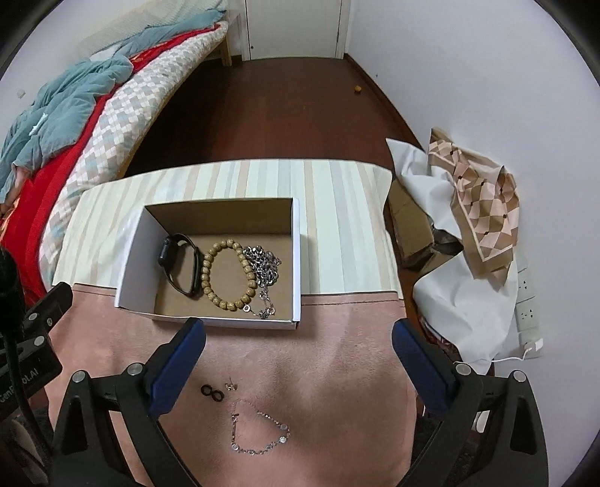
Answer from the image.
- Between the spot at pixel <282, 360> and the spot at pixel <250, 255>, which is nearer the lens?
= spot at pixel <282, 360>
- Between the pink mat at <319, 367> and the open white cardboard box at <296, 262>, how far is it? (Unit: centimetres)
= 11.9
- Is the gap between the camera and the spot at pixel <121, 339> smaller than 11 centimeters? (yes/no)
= No
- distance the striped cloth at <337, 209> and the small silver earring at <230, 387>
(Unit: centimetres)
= 25.4
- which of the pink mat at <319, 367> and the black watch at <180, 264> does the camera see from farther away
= black watch
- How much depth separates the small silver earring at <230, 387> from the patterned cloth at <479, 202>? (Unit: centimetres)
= 29.4
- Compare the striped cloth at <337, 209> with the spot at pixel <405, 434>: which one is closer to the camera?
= spot at pixel <405, 434>
